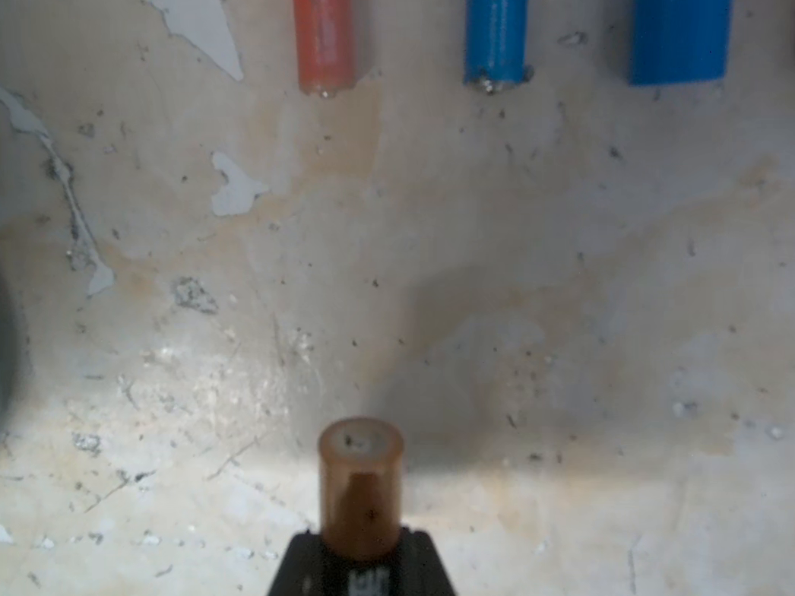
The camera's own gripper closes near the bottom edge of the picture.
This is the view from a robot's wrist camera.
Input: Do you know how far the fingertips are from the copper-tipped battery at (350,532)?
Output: Something like 2.0 centimetres.
